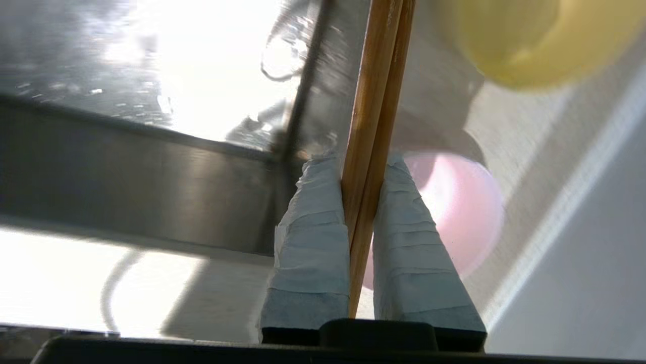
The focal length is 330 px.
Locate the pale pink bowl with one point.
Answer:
(464, 212)

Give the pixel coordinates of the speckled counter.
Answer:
(525, 131)

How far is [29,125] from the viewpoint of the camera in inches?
15.24

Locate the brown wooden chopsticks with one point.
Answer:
[376, 101]

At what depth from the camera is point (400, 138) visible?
10.00 inches

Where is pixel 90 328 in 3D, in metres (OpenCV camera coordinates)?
(-0.202, 0.127, 0.282)

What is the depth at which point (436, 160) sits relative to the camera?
0.26m

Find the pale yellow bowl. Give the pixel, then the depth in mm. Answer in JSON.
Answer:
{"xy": [525, 45], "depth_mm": 234}

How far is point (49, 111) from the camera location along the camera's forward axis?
40.8 cm

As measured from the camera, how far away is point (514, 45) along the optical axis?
232 millimetres

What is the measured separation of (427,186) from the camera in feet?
0.88

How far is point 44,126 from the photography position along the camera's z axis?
39.5cm

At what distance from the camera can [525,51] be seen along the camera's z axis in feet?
0.76
